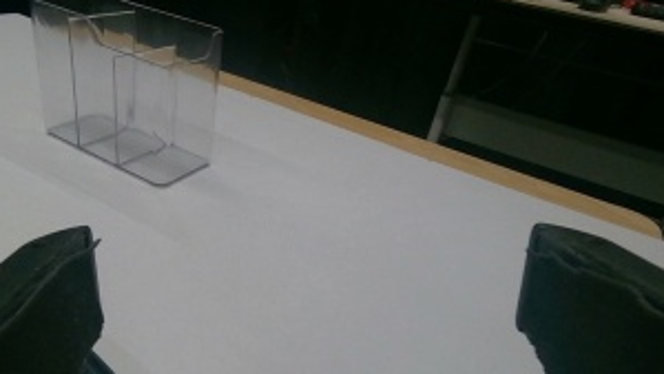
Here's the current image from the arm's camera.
* **estimated depth of the organiser:** 0.30 m.
* **the organiser_width:** 0.13 m.
